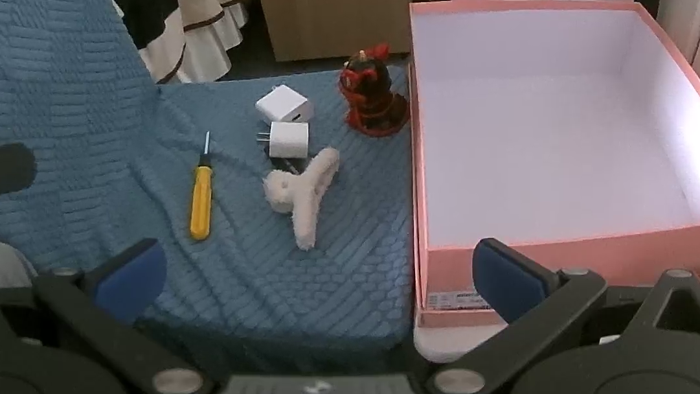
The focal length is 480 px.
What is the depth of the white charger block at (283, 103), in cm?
58.7
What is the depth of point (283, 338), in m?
0.393
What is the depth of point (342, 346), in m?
0.380
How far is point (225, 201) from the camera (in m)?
0.512
